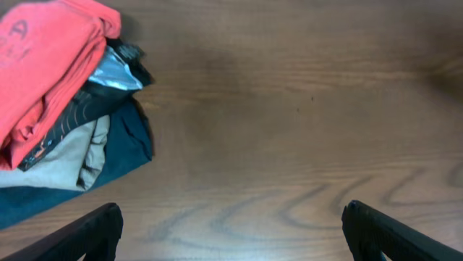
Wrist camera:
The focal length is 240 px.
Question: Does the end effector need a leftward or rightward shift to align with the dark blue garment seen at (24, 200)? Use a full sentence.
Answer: Relative to the gripper, the dark blue garment seen at (24, 200) is on the left.

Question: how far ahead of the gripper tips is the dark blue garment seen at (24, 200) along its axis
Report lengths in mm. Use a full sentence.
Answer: Counting only the direction the gripper points, the dark blue garment seen at (24, 200) is ahead of the jaw tips by 188 millimeters.

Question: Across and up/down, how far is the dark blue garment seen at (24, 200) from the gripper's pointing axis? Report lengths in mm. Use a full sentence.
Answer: To center the dark blue garment seen at (24, 200) on the tool axis, the gripper moves 303 millimeters left and 168 millimeters down.

